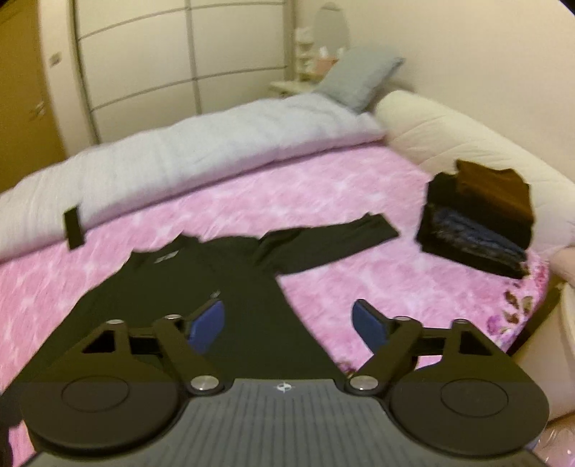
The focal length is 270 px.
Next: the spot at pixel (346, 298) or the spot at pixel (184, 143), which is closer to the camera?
the spot at pixel (346, 298)
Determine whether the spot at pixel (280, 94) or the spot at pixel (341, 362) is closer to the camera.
the spot at pixel (341, 362)
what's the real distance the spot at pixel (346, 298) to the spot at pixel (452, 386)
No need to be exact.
22 inches
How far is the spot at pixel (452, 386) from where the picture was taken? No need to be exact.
2 inches
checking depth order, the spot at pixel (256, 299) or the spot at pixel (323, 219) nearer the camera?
the spot at pixel (256, 299)
